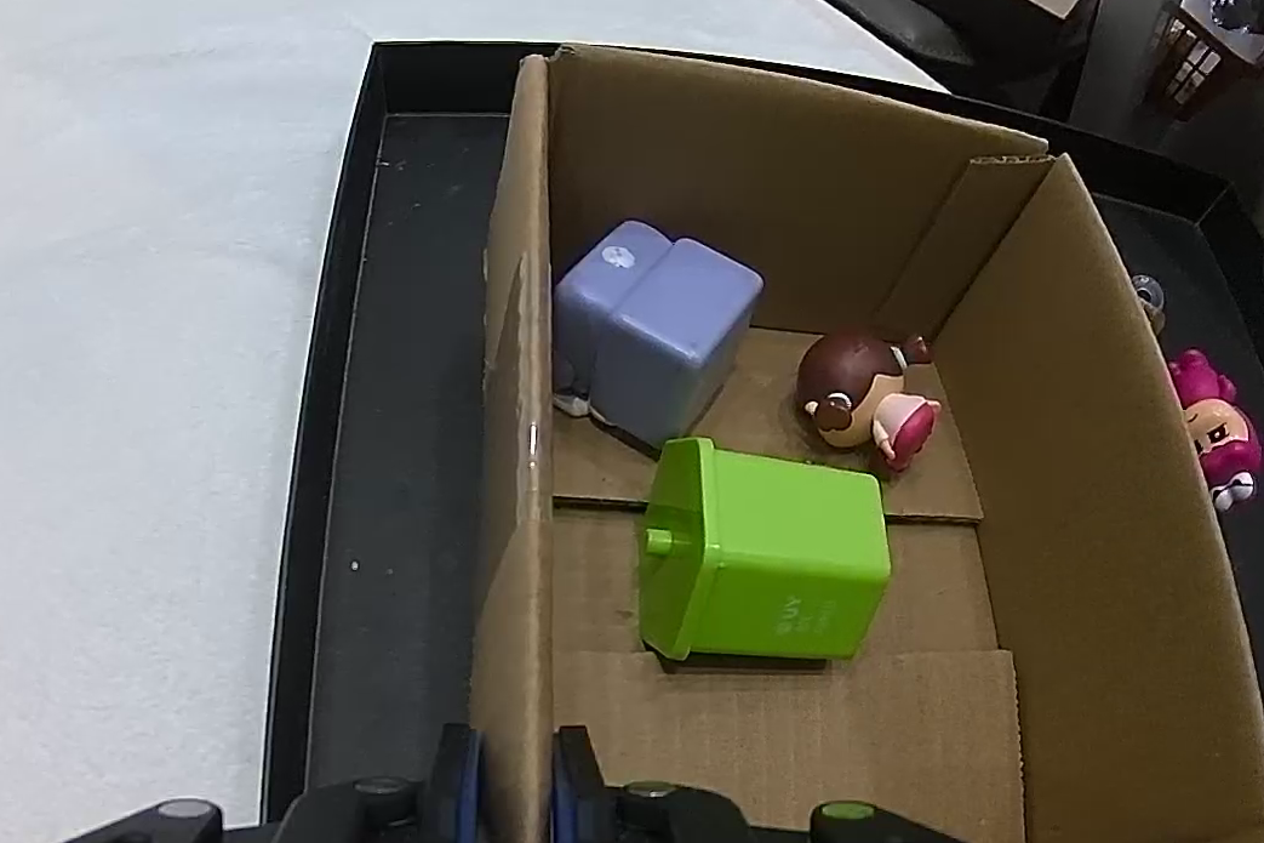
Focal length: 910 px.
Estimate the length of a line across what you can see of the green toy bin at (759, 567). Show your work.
Real span: about 4.7 cm
Opposite edges: (763, 658), (765, 455)
Span in the image = sqrt((765 - 763)^2 + (658 - 455)^2) = 203 px
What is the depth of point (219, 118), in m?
0.328
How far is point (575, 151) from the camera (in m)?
0.219
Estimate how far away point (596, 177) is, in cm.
22.7
